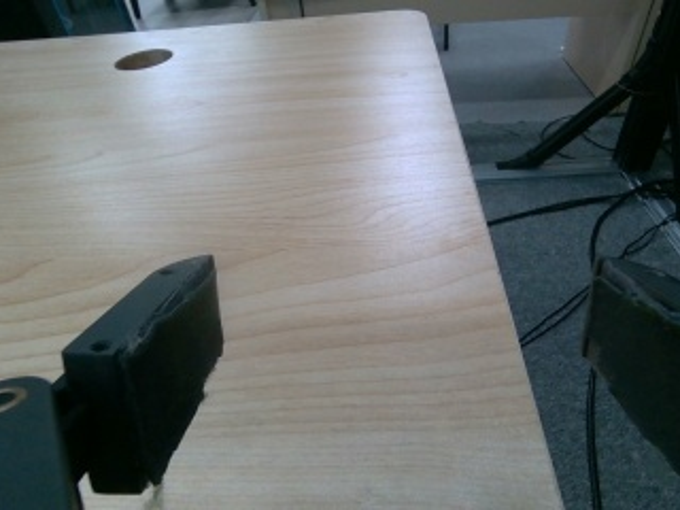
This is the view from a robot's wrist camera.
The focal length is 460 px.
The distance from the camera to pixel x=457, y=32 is 2197 mm.
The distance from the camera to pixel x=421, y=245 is 196 mm.
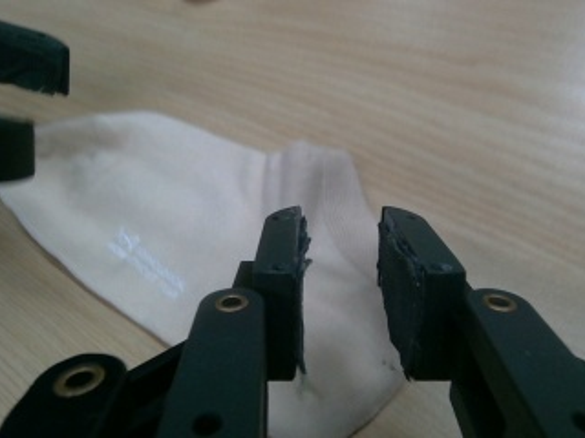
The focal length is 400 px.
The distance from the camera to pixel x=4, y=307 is 157 mm.
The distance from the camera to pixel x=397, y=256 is 81 mm.
